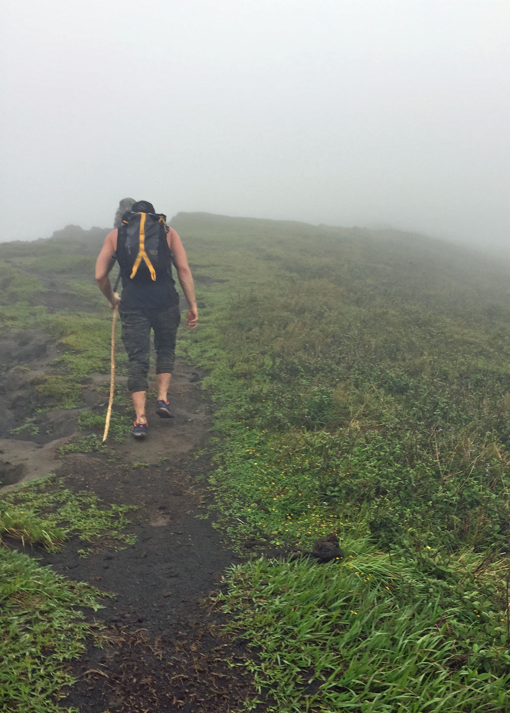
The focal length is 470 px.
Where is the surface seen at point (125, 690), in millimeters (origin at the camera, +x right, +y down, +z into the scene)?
(-627, 1615, 2266)

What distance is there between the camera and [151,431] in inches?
231

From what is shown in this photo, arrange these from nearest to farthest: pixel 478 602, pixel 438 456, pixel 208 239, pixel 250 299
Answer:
pixel 478 602, pixel 438 456, pixel 250 299, pixel 208 239

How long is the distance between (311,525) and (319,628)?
125 cm

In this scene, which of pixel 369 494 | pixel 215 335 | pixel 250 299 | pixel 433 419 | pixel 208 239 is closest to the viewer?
pixel 369 494

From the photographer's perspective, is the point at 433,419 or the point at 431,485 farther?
the point at 433,419

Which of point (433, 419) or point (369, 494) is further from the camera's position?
point (433, 419)

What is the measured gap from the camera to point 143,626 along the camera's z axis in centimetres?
272

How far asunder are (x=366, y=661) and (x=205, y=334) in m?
8.65

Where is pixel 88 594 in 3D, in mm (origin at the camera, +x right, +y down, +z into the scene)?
(-1034, 1478, 2910)

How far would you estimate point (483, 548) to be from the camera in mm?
3832

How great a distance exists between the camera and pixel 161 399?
612 centimetres

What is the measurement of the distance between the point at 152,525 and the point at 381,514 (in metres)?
1.92

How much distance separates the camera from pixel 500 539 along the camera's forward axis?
392cm

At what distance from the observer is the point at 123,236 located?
557 cm

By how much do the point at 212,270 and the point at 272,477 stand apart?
49.2ft

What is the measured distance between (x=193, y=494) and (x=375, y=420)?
108 inches

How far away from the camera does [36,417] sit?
6355mm

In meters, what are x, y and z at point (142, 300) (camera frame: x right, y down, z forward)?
(-1.40, -0.70, 5.83)

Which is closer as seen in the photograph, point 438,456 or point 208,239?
point 438,456

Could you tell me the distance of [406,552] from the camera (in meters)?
3.49

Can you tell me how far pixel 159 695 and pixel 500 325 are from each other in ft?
47.2

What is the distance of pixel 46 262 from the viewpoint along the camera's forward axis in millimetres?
17672
